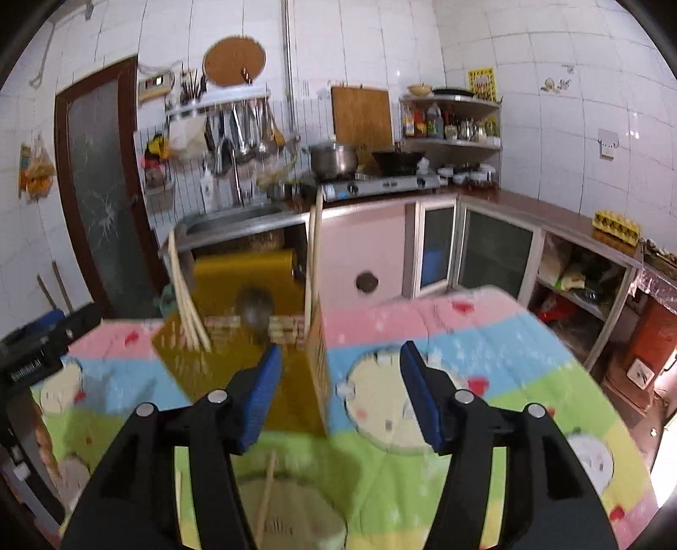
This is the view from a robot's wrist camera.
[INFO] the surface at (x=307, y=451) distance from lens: 0.216 m
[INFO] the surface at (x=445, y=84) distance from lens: 1.613 m
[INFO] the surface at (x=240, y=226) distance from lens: 0.956 m
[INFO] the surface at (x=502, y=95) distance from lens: 1.221 m
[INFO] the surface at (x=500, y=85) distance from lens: 1.191 m
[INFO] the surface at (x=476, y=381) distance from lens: 0.259 m
